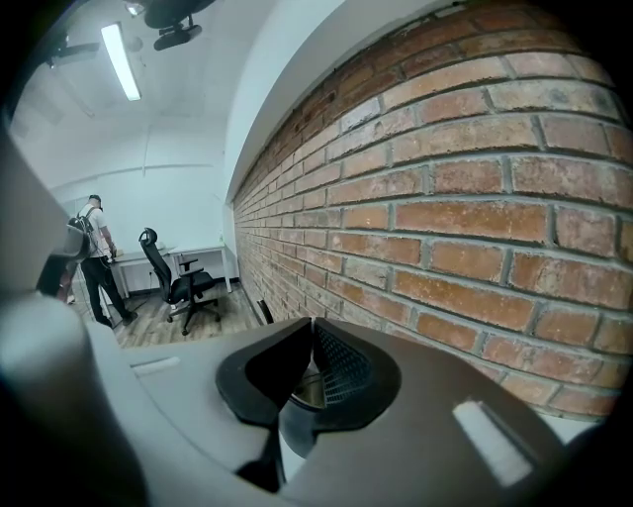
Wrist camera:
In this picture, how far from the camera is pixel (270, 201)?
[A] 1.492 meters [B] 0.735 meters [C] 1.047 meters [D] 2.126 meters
B

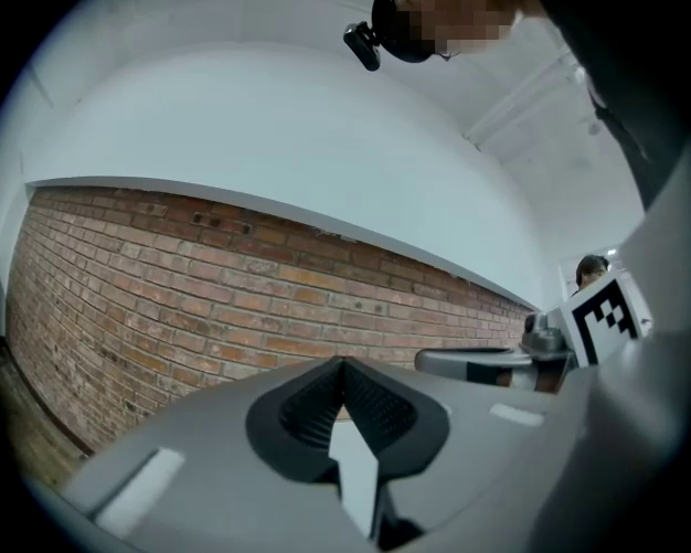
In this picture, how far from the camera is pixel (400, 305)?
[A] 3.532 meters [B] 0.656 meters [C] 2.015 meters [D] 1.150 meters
B

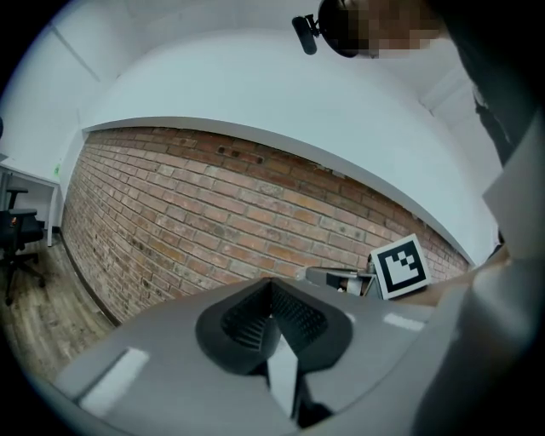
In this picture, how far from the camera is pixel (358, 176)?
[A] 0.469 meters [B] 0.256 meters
A

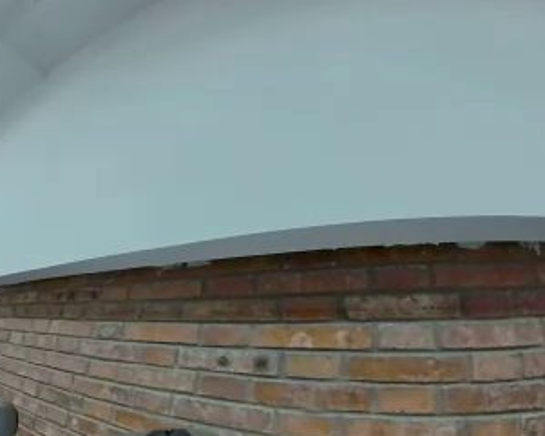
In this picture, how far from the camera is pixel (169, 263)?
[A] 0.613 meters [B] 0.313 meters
A

